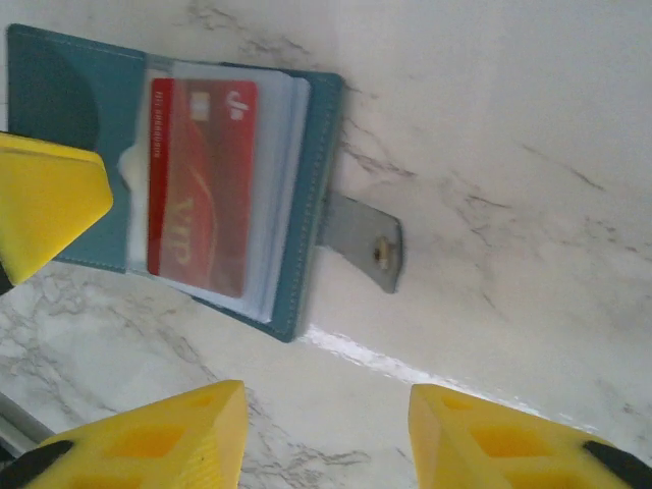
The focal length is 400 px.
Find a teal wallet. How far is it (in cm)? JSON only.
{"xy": [51, 92], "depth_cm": 17.9}
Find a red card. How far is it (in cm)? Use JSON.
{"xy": [199, 183], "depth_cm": 16.4}
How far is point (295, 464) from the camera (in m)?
0.17
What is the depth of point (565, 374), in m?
0.12
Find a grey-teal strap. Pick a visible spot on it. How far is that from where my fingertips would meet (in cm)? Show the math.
Where the fingertips would meet: pixel (328, 402), depth ≈ 9.3 cm
Grey-teal strap: pixel (351, 224), depth ≈ 14.8 cm
Forward = object depth − fingertip depth = 14.8 − 9.3 = 5.5 cm
Right of the fingertips ≈ 0.9 cm
Down from the fingertips ≈ -4.5 cm
Distance = √(forward² + right² + down²) = √(5.5² + 0.9² + (-4.5)²) = 7.2 cm
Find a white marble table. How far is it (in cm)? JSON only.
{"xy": [509, 153], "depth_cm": 12.1}
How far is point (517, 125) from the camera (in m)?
0.12
